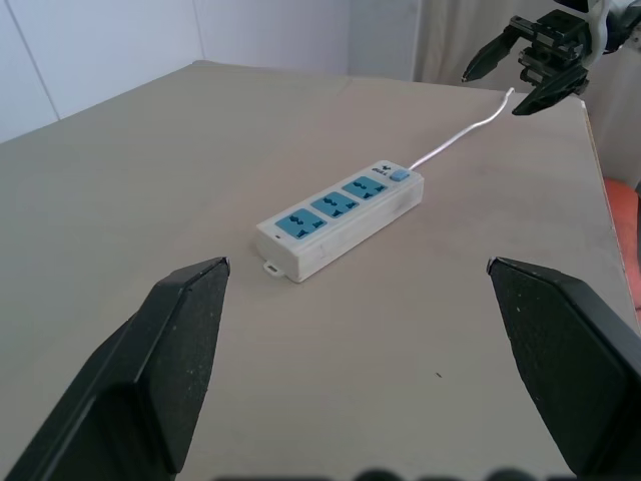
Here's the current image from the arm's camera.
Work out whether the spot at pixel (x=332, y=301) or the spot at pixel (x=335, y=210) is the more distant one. the spot at pixel (x=335, y=210)
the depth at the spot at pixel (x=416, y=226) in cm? 36.8cm
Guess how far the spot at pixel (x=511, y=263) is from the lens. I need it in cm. 9.3cm
